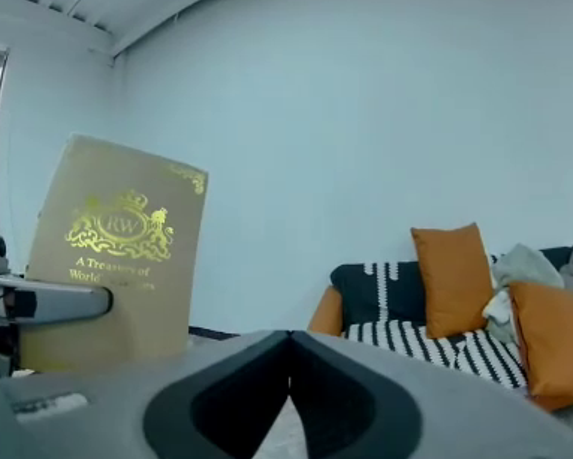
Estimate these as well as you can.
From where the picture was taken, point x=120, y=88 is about 1.7 m away.
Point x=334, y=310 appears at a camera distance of 1.0 m.
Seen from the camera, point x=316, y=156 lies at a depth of 1.2 m.
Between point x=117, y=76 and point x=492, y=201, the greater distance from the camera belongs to point x=117, y=76.
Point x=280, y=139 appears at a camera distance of 1.3 m.
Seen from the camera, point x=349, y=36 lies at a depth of 1.0 m.
